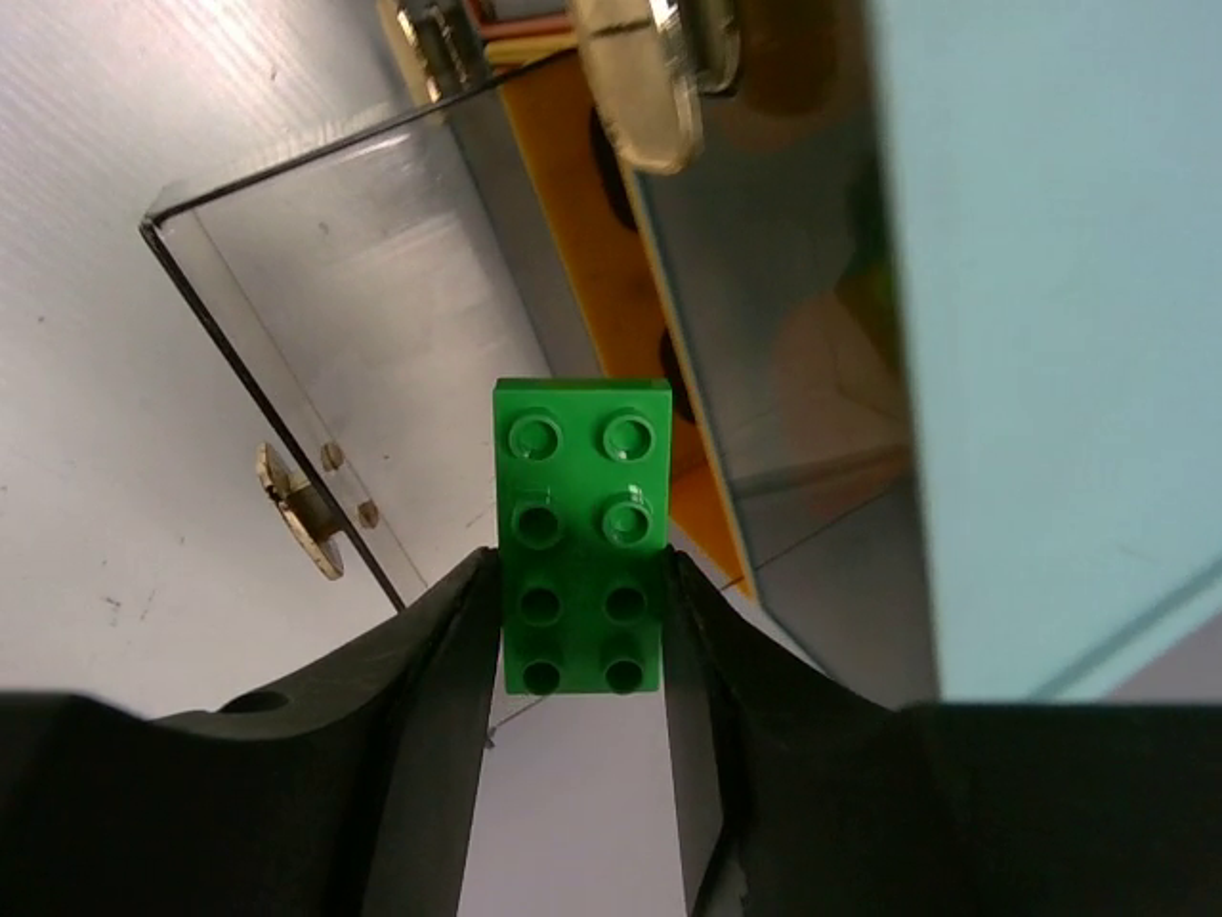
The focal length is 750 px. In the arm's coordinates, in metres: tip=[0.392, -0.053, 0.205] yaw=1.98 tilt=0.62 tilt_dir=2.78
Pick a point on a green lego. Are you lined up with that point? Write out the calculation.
Green lego: at (583, 444)
Going straight down, the gripper lands at: (579, 552)
Offset right in the picture ≈ -0.002 m
Offset up in the picture ≈ 0.026 m
Picture right, in the arm's axes = (cos(yaw), sin(yaw)) = (cos(1.98), sin(1.98)) = (-0.398, 0.917)
Picture up, in the arm's axes = (-sin(yaw), cos(yaw)) = (-0.917, -0.398)
Move = offset right × picture right + offset up × picture up = -0.002 × (-0.398, 0.917) + 0.026 × (-0.917, -0.398) = (-0.023, -0.012) m
Target = tip + move = (0.392, -0.053) + (-0.023, -0.012) = (0.369, -0.065) m
Distance to move = √((-0.023)² + (-0.012)²) = 0.026 m
Lined up (within 0.02 m)? 0.026 ≥ 0.02, so no
